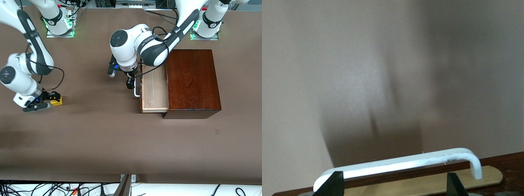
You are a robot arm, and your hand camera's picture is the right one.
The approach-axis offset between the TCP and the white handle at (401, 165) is 0.6 in.
